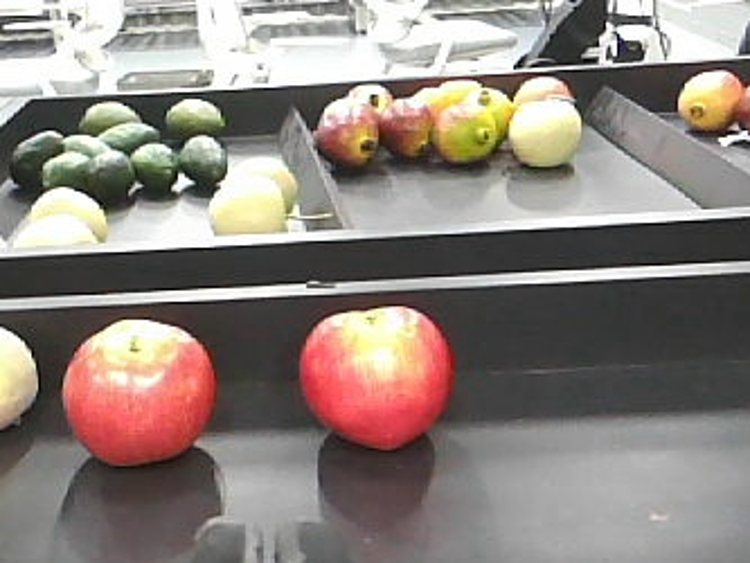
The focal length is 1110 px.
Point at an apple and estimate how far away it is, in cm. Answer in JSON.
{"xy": [377, 365], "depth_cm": 69.0}
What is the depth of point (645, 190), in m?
1.219
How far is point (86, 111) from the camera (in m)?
1.554
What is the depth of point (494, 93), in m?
1.394
